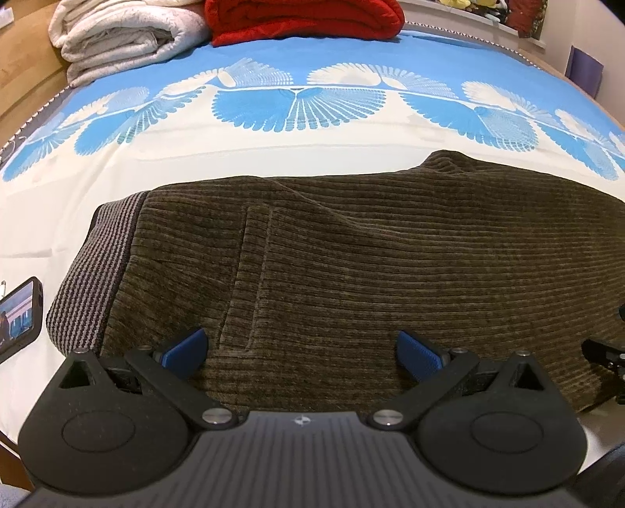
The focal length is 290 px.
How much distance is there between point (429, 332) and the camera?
0.559 ft

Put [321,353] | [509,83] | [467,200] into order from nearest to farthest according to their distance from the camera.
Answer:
1. [321,353]
2. [467,200]
3. [509,83]

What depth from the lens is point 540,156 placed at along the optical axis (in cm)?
32.7

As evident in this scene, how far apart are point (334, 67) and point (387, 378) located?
1.867ft

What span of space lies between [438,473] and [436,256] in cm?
18.6

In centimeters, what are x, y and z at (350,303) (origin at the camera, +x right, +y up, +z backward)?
(2.8, -2.7, -18.0)

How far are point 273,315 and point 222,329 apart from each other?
3.1cm

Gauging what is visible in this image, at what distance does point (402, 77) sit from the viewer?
47.1cm

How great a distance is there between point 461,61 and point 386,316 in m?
0.856

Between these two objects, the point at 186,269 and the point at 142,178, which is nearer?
the point at 186,269

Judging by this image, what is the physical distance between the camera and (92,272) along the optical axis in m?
0.144

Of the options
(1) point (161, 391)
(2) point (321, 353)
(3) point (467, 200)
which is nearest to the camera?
(1) point (161, 391)

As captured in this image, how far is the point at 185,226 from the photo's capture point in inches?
7.09

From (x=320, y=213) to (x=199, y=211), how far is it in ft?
0.280

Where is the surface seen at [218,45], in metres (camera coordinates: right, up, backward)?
(-0.260, 0.646, -0.669)

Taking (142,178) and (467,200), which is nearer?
(467,200)

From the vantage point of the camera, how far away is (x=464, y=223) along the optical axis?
227 millimetres

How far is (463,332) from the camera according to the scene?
0.554 ft

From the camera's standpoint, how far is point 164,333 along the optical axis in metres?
0.151

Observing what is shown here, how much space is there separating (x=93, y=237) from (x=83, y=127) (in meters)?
0.489

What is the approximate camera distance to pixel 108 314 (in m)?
0.137

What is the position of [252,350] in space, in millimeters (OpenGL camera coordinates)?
(-29, -49, -154)

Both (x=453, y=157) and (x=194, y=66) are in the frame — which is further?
(x=194, y=66)
